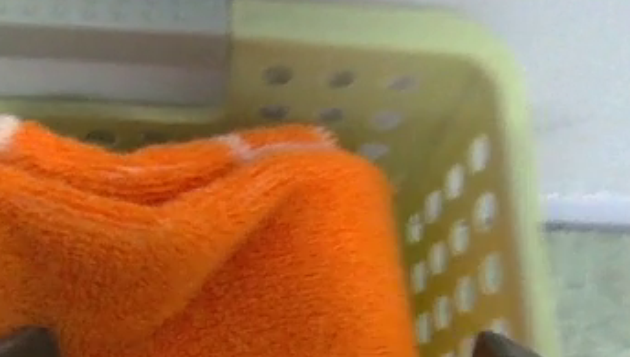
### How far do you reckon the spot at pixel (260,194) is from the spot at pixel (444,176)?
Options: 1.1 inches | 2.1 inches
2.1 inches

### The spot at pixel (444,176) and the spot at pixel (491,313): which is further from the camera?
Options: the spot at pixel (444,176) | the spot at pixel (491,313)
the spot at pixel (444,176)

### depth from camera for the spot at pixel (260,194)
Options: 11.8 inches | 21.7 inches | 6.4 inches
6.4 inches

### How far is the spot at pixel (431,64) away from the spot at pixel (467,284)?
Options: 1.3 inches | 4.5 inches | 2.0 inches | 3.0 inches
2.0 inches

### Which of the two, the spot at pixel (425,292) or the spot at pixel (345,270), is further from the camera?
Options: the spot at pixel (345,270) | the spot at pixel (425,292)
the spot at pixel (425,292)

